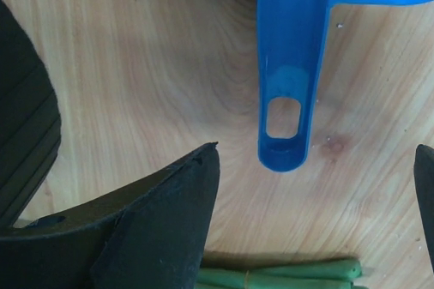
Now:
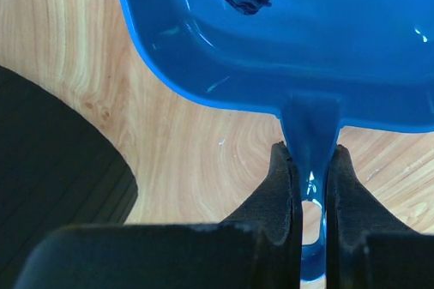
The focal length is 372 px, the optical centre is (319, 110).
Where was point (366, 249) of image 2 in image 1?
on the gripper
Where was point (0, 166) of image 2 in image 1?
out of view
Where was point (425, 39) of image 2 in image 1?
out of view
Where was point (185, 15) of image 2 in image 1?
out of view
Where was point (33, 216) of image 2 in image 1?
out of view
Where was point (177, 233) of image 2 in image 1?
on the gripper
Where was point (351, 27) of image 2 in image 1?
out of view
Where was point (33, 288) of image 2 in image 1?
on the gripper
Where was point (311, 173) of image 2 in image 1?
on the gripper
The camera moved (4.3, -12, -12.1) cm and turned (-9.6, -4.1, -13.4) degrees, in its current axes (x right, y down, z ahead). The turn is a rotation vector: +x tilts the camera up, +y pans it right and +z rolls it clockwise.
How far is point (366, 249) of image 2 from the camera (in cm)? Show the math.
Same point in image 1: it moves with the camera, so can't triangulate
Depth ≈ 3.3 cm
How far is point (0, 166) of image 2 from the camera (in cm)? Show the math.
Same point in image 1: out of view, so can't triangulate
Depth ≈ 18.9 cm
